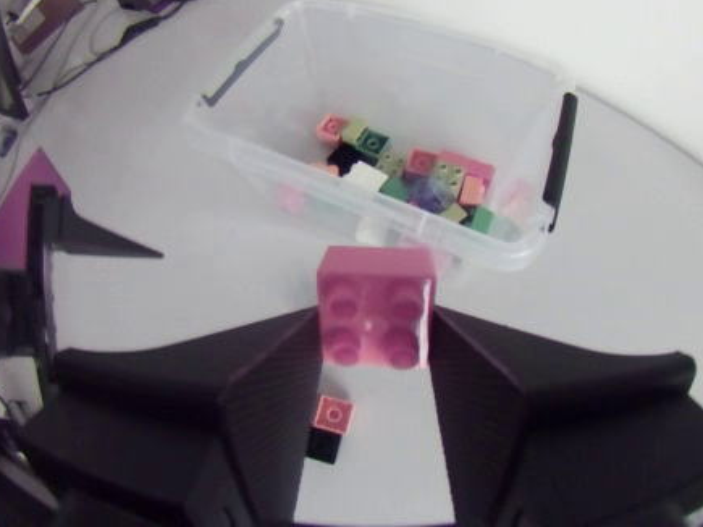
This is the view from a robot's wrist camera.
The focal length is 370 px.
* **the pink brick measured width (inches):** 1.2
